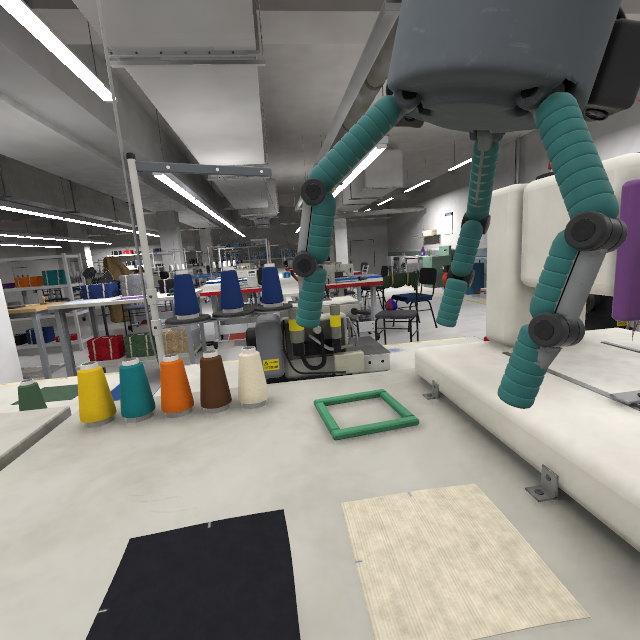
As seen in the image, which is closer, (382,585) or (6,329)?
(382,585)

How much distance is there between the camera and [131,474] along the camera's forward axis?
519mm

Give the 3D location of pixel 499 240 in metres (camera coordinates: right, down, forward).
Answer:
(0.370, -0.164, 0.744)

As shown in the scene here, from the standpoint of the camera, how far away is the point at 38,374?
3.24 m

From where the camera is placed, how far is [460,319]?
5552mm

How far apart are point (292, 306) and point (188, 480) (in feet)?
1.94

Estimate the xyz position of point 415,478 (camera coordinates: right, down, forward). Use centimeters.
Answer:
(12.3, 20.4, 46.6)

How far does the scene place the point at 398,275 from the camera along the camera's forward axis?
395.5cm

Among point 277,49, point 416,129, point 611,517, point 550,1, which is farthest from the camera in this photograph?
point 416,129

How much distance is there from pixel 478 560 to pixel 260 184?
239.70 inches

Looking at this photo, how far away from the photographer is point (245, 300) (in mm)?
4955

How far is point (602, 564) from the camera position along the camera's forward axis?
0.33 metres

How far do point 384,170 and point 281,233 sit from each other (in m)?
8.31

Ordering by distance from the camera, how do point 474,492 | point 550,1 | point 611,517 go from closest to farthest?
point 550,1 < point 611,517 < point 474,492

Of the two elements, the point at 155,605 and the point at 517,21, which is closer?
the point at 517,21

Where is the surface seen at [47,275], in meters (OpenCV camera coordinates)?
(-3.835, -0.626, 5.081)

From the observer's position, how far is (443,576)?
324 mm

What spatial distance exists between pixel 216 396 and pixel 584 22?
0.69 m

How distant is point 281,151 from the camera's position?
670.2 centimetres

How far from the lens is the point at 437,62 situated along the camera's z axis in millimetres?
158

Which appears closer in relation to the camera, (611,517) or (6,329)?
(611,517)

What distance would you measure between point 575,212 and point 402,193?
12610mm

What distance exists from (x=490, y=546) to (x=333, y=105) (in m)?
5.37
